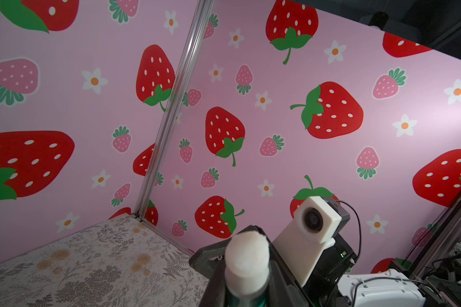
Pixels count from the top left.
The z-distance from the camera to the white cap near (x=249, y=268) is 3 inches.
